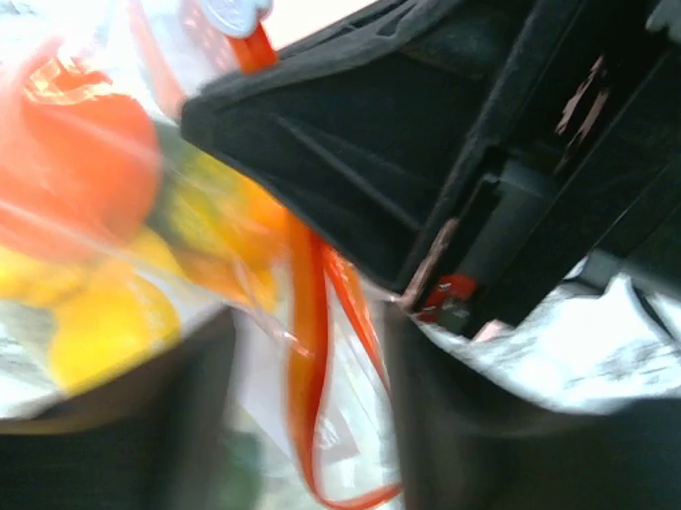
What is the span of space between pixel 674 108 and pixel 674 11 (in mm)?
13

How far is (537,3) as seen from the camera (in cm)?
7.6

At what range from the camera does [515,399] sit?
80mm

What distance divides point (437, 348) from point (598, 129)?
0.164 feet

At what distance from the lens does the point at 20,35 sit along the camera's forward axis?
1.020ft

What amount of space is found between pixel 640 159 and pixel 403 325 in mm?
62

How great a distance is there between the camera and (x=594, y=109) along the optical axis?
8.0 cm

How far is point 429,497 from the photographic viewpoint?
0.258ft

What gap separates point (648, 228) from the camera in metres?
0.094

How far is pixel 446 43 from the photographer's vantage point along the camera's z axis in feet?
0.301

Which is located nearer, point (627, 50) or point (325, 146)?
point (627, 50)

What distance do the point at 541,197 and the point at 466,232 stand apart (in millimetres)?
18

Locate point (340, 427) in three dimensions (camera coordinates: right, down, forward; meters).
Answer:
(0.000, 0.122, 0.375)

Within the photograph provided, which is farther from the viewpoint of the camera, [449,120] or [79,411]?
[449,120]

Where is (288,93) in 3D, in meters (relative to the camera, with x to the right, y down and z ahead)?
(-0.013, -0.039, 0.125)

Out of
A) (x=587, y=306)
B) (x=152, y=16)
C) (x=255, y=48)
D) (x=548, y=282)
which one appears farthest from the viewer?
(x=587, y=306)

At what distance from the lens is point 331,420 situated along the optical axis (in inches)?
14.64

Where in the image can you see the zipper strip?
(308, 361)
